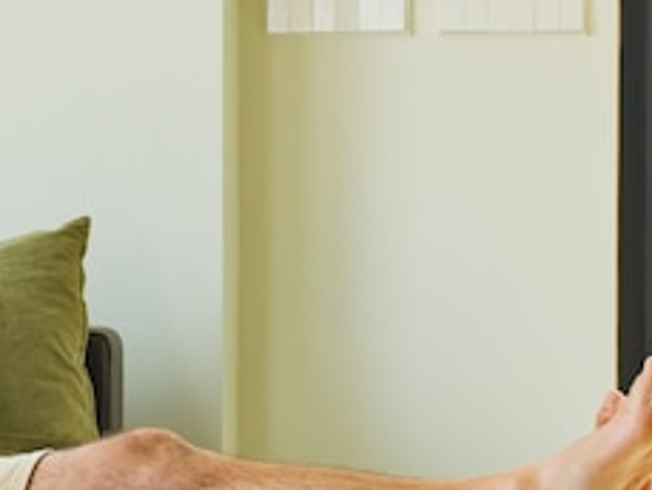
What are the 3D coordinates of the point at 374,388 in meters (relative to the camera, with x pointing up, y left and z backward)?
(-0.25, -0.08, -3.68)

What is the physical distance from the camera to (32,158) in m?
3.62

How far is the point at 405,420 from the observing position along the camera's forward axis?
3670 mm

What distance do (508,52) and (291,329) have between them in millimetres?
598

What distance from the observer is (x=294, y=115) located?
368 cm

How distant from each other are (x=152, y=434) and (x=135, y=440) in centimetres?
3

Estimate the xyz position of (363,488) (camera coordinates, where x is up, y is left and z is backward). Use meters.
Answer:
(-0.30, -0.05, -2.67)

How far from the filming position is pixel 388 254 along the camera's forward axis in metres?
3.65

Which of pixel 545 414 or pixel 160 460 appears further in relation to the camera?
pixel 545 414

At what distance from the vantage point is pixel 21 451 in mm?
3132

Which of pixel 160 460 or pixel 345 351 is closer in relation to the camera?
pixel 160 460

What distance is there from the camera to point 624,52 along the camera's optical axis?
366 cm

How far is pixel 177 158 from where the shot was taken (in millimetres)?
3575

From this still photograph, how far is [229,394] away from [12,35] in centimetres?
72

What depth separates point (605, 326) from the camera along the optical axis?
3.62 m

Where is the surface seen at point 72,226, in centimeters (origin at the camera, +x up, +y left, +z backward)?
(3, 40, -337)

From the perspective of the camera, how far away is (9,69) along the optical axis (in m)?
3.62

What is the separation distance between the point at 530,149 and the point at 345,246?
352mm

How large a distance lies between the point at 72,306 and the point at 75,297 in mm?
19

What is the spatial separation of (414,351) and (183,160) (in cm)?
51
